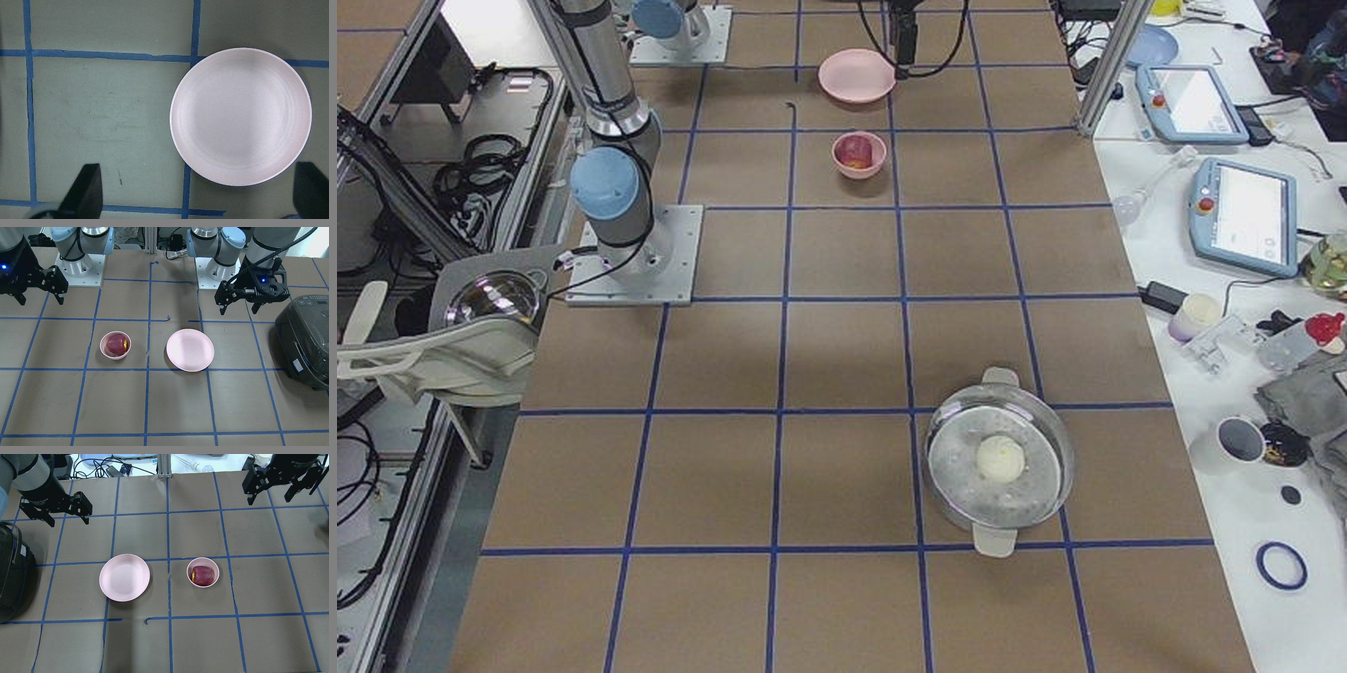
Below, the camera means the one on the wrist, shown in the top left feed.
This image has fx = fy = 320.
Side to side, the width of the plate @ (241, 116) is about 19.7 centimetres.
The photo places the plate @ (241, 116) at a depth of 47.0 centimetres.
